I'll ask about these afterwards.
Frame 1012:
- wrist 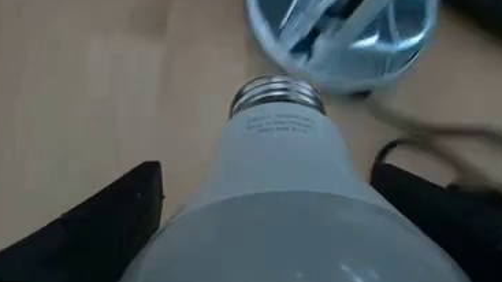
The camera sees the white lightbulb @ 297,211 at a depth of 6.3 centimetres.
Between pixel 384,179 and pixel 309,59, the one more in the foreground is pixel 384,179.
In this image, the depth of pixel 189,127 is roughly 22.4 centimetres.
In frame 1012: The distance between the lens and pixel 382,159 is 23.6 centimetres.
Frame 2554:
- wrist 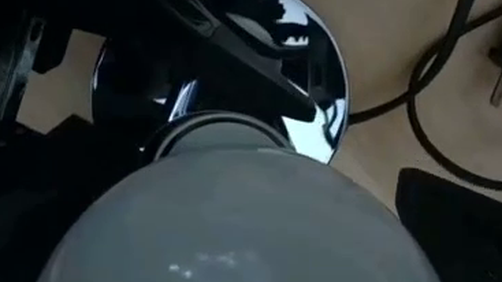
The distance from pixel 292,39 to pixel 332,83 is 2.3 centimetres.
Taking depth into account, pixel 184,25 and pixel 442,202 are 7.6 centimetres apart.
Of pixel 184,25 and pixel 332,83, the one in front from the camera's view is pixel 184,25.
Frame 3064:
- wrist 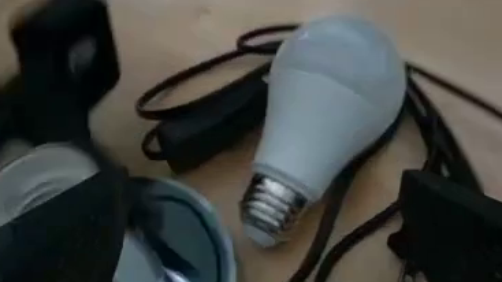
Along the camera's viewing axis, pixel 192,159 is 21.0 centimetres out.
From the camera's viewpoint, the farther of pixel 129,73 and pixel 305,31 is pixel 129,73.
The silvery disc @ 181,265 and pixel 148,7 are 20.2 centimetres apart.
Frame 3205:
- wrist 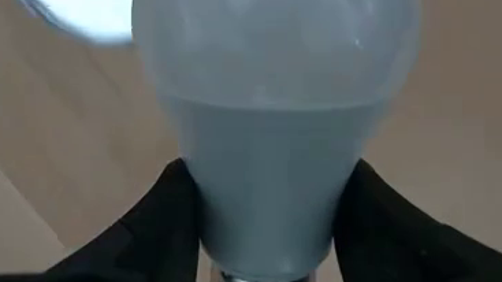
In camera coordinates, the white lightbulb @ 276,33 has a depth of 7.4 centimetres.
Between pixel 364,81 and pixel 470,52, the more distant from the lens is pixel 470,52.
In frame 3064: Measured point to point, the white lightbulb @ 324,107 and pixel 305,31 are 3.8 centimetres apart.
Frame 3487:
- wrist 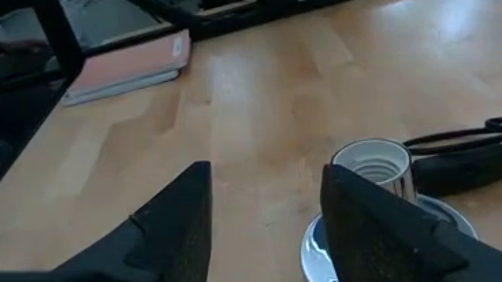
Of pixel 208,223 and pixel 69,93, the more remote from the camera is pixel 69,93.
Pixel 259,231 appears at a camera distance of 31.9 centimetres.
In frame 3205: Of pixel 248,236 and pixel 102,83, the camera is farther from pixel 102,83.
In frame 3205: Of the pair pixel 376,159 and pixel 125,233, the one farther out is pixel 376,159.
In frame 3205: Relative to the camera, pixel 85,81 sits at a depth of 18.7 centimetres.
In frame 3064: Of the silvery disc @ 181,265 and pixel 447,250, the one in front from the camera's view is pixel 447,250.
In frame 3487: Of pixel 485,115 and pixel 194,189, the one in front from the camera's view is pixel 194,189.
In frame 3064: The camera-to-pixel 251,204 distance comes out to 17.7 centimetres.
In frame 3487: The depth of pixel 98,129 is 51.8 centimetres.
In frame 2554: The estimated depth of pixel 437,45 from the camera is 17.9 centimetres.
